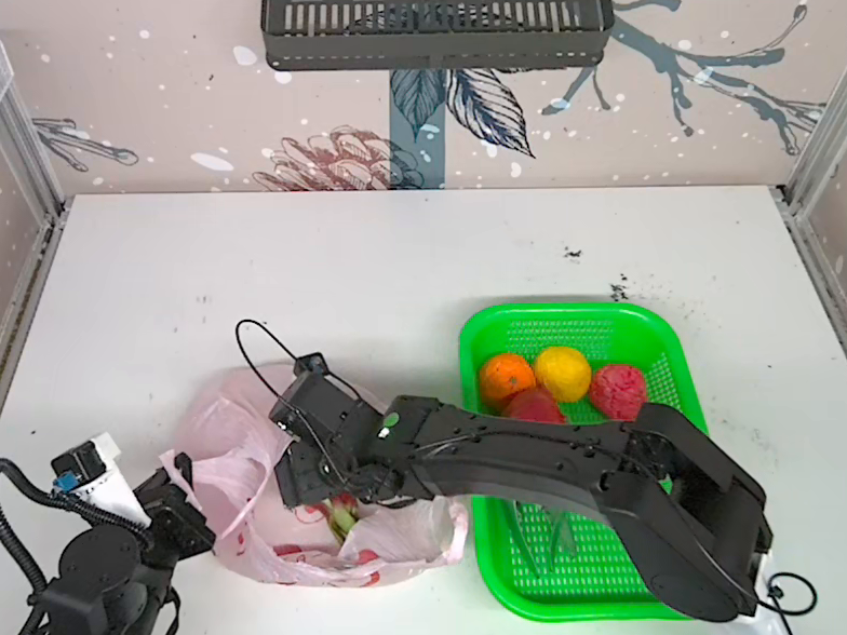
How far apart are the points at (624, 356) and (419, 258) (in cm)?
34.4
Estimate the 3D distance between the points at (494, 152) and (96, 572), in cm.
87.6
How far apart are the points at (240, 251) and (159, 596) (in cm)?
62.0
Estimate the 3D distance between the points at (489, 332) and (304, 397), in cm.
35.1
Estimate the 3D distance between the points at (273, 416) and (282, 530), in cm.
24.2
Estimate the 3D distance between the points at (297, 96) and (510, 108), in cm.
32.0
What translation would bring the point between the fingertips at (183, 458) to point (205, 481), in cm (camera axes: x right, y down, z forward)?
2.3, 2.2, -0.3
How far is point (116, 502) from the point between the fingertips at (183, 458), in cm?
11.0
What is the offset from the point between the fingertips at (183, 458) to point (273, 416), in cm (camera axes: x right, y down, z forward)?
10.0, -5.5, -6.5
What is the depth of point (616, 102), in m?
1.187
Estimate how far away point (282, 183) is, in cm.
127.9
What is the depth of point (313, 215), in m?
1.277
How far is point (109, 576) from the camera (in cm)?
57.1
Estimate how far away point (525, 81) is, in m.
1.156
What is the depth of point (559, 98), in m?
1.179
